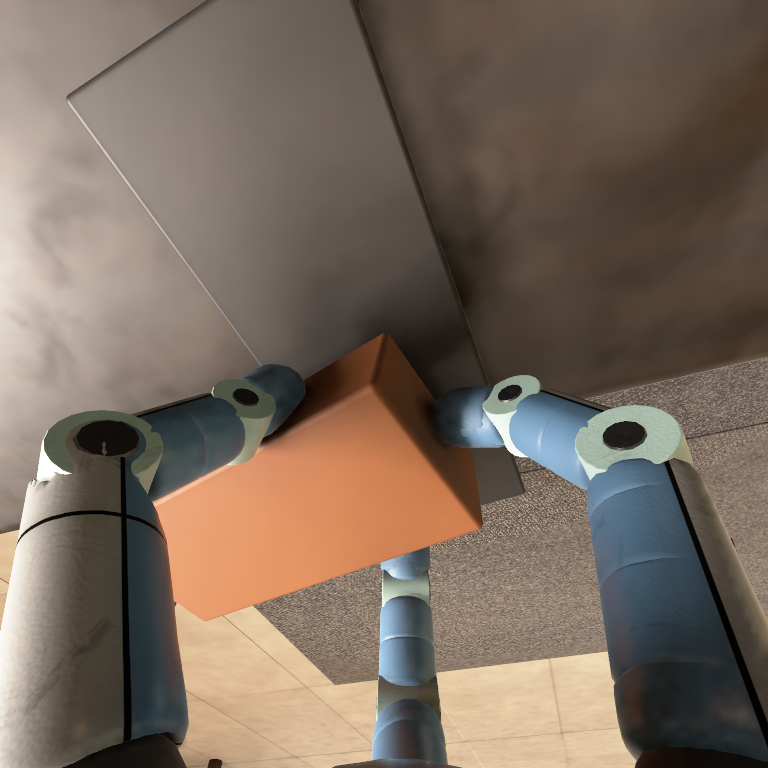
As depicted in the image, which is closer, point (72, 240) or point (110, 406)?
point (72, 240)

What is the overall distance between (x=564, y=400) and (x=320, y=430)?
0.201 feet

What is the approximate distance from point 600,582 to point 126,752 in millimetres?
64

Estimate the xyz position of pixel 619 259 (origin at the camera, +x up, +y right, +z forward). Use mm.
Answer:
(45, 86, 141)

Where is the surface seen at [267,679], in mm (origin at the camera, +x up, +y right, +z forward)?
(-1212, -478, 1596)

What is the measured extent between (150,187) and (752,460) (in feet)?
3.730

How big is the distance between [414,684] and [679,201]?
0.573 feet

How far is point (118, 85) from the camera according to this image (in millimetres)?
101

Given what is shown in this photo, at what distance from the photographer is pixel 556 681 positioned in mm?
1618

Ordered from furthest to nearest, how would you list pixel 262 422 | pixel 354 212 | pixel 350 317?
pixel 350 317, pixel 354 212, pixel 262 422

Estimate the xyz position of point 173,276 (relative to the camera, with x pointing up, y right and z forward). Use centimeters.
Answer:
(4.0, -7.8, 14.4)

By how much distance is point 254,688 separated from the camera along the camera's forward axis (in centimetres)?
165.3

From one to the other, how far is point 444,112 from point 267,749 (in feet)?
10.001

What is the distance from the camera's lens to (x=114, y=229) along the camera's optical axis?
0.135 m

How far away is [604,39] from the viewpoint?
0.350 feet

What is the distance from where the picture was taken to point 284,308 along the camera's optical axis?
137 mm

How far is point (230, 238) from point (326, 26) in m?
0.061

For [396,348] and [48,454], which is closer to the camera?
[48,454]

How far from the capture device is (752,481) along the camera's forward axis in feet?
2.850

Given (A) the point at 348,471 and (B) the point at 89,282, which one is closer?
(A) the point at 348,471

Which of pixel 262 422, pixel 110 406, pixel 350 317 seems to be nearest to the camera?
pixel 262 422

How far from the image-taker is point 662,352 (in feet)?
0.538

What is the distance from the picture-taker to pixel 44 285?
146mm
